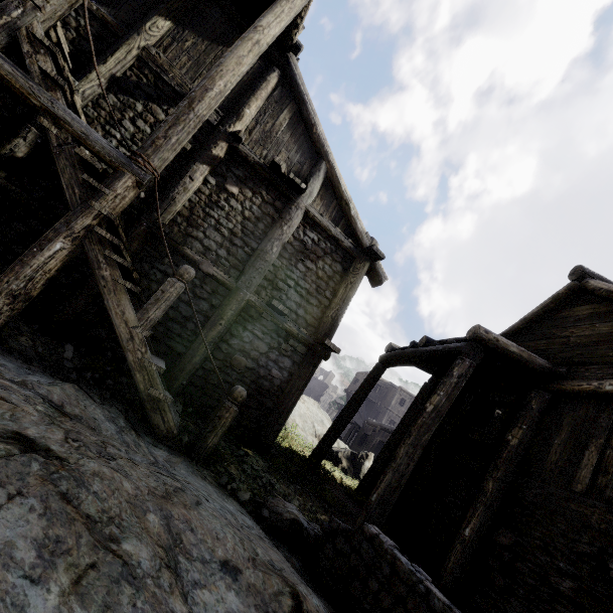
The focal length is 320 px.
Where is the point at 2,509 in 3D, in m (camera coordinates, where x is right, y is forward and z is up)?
(-2.28, 2.38, -1.52)

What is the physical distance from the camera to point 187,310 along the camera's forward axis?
7.16 metres

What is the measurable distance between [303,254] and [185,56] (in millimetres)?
5270

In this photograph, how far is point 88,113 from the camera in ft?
21.8

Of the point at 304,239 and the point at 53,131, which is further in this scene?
the point at 304,239

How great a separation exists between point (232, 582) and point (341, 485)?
28.3ft

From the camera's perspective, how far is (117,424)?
14.2 ft

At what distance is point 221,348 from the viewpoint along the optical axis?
24.2ft

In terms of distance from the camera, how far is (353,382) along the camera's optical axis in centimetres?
4141

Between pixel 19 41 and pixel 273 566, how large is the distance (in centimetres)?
739

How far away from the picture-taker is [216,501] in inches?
156

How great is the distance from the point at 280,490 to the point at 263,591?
3286 mm

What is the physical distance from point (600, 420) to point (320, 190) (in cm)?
793

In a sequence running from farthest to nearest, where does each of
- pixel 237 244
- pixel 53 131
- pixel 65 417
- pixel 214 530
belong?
pixel 237 244 → pixel 53 131 → pixel 65 417 → pixel 214 530

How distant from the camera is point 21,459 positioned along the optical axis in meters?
2.76

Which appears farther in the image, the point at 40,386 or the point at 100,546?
the point at 40,386

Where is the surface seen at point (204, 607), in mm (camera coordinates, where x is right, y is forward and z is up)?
(-824, 2554, -2428)

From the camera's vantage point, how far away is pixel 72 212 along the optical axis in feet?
14.9

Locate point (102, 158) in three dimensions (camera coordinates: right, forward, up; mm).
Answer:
(-3013, 4758, 2177)

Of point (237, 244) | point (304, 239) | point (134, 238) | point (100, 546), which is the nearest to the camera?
point (100, 546)

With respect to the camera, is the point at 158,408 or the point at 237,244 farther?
the point at 237,244

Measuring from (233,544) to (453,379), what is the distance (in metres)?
5.65

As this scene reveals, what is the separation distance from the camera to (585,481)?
556 cm
